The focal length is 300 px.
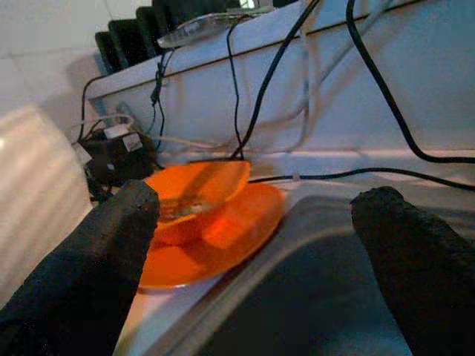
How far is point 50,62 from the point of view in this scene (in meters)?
0.750

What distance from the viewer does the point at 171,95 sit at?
0.579 metres

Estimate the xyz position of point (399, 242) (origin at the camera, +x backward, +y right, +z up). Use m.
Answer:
(-0.080, 0.045, -0.019)

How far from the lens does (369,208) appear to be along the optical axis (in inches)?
3.67

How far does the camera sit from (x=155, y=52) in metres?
0.587

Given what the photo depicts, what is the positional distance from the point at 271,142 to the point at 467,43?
270 millimetres

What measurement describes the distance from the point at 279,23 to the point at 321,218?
0.246 metres

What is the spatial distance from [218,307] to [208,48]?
36.9 cm

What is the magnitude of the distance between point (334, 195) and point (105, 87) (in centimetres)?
61.2

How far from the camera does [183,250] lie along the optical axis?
1.171 ft

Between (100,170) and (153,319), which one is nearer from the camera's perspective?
(153,319)

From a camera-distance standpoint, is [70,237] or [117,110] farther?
[117,110]

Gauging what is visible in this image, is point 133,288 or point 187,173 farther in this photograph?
point 187,173

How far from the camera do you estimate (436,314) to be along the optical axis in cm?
6.7

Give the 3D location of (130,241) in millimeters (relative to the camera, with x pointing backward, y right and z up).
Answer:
(-78, -28, -18)

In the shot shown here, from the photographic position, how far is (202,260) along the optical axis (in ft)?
1.080

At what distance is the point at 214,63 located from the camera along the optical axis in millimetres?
472
